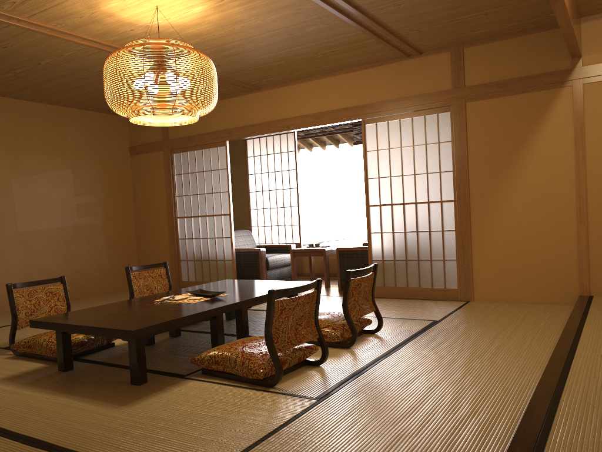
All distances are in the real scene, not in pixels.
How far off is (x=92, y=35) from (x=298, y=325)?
3007 mm

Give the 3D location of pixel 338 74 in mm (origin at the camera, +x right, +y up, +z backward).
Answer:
(411, 1781, -5739)

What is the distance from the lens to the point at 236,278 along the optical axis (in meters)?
6.76

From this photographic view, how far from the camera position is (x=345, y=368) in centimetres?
316

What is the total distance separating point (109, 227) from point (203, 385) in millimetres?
4877

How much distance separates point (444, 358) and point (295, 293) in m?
1.06

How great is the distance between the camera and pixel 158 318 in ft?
10.5

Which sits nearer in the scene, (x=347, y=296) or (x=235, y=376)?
(x=235, y=376)

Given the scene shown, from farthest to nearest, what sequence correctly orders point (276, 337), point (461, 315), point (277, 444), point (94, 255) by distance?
point (94, 255) → point (461, 315) → point (276, 337) → point (277, 444)

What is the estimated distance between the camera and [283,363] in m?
3.05

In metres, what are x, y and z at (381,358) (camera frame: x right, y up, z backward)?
(0.51, -0.78, -3.34)

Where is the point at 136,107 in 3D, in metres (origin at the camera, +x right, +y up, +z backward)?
(-1.11, 0.87, -3.52)

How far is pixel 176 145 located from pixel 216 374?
462 cm

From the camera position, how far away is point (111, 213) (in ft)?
24.0

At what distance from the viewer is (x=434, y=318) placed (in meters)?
4.44

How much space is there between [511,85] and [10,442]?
15.4ft

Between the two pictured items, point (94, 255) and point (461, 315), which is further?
point (94, 255)

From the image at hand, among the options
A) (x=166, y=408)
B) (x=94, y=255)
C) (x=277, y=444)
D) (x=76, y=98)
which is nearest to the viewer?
(x=277, y=444)

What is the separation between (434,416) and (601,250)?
9.93 feet

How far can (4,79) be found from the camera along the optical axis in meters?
5.37

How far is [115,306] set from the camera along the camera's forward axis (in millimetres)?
3779

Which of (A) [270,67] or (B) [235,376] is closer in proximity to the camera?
(B) [235,376]

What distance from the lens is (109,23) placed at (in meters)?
4.03
